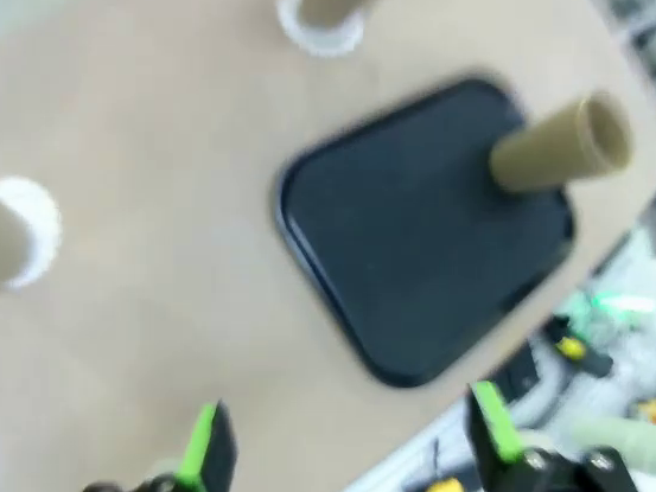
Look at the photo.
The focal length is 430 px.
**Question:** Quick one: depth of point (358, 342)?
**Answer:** About 41.1cm.

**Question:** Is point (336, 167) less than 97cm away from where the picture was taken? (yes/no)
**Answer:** yes

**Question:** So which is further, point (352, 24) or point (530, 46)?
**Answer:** Point (530, 46) is deeper.

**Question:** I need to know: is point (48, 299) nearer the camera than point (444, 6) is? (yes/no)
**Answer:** yes

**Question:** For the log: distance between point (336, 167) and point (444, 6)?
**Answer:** Around 28.3cm, point to point.

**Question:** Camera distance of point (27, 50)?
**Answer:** Close to 33.8cm.

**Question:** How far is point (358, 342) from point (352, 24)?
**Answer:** 34.4cm or so.

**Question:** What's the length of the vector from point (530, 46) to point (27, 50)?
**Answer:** Best guess: 63.9cm.

